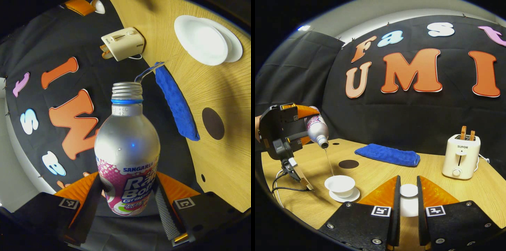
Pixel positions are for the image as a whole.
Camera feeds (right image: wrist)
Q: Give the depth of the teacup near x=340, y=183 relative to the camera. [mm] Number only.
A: 240
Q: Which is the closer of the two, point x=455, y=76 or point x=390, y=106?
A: point x=455, y=76
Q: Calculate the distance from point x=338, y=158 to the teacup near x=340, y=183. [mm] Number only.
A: 340
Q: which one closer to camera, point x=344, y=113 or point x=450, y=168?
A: point x=450, y=168
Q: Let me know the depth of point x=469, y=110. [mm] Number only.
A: 383
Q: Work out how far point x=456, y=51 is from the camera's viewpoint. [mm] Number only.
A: 352
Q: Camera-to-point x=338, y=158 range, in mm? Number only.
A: 556
